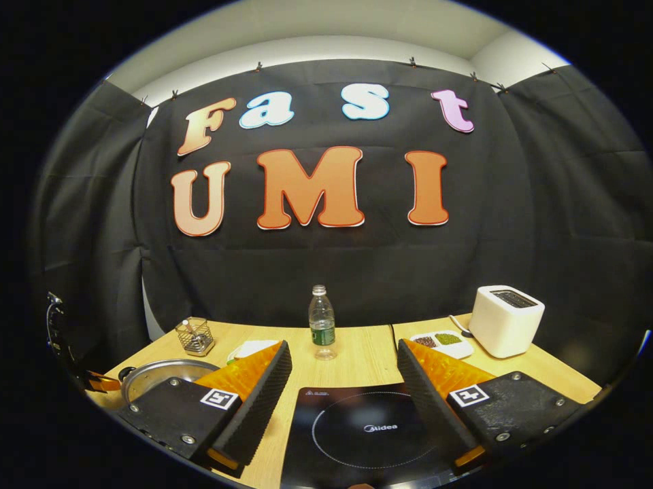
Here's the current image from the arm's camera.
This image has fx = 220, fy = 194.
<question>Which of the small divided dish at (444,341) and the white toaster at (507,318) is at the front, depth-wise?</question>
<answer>the white toaster</answer>
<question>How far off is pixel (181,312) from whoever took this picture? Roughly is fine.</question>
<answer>about 789 millimeters</answer>
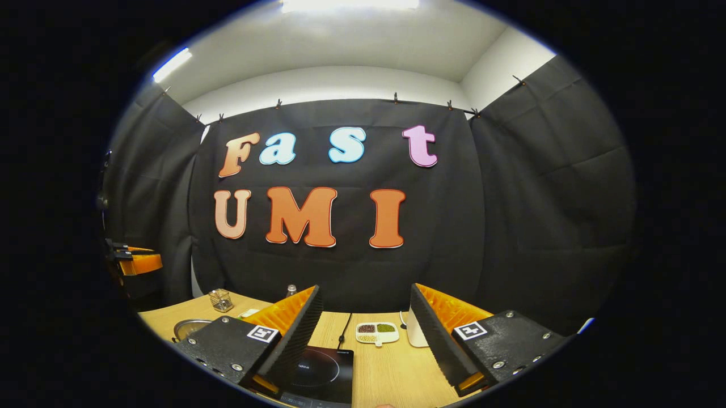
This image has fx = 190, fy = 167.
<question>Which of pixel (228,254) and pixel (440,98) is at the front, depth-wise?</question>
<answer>pixel (228,254)</answer>
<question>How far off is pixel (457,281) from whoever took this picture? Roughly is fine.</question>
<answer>about 812 millimeters</answer>
